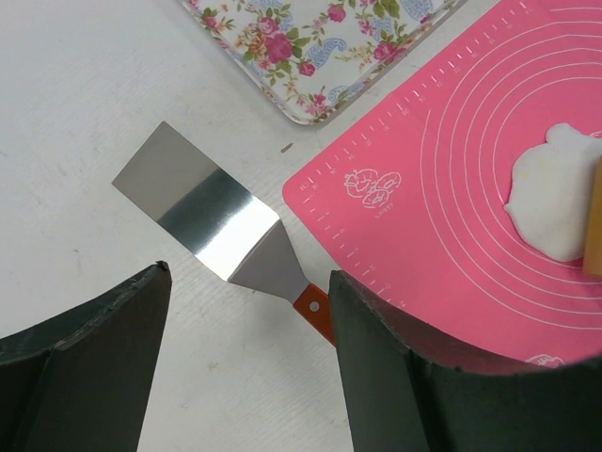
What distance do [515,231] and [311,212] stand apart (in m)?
0.167

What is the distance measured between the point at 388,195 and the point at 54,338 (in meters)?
0.300

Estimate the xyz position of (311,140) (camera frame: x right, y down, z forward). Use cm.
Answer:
(0.8, -7.2, 34.8)

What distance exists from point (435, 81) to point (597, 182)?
144 millimetres

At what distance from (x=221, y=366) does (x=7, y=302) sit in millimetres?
197

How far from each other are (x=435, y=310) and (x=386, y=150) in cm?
13.8

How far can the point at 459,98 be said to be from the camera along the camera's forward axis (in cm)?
35.4

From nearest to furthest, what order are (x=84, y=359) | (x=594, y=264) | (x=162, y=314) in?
(x=84, y=359) < (x=162, y=314) < (x=594, y=264)

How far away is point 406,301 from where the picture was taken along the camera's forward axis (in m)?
0.342

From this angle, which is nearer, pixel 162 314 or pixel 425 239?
pixel 162 314

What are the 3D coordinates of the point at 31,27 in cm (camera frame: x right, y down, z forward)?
(-24.4, -18.0, 34.4)

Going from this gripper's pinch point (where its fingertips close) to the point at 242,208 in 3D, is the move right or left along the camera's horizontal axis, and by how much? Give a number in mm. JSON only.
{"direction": "left", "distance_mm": 30}

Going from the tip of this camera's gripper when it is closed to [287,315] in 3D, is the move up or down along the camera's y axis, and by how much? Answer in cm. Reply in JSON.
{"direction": "down", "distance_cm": 5.6}

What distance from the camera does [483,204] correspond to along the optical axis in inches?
13.76

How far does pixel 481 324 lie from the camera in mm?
343

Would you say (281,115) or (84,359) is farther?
(281,115)

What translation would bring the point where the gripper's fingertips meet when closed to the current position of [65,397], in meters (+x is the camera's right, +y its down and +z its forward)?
(-0.023, 0.013, -0.078)

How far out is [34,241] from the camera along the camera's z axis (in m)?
0.334

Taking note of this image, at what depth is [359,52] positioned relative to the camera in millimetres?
351

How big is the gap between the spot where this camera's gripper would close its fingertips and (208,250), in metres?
0.200

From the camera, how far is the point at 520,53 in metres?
0.358

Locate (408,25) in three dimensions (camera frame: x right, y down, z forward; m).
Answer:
(0.090, -0.169, 0.354)

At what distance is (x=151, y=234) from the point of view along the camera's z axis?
0.338 m

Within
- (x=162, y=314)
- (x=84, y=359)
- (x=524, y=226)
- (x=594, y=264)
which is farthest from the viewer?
(x=524, y=226)

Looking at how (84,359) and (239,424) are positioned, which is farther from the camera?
(239,424)

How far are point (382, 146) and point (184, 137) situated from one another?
16.8 cm

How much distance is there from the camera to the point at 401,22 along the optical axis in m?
0.354
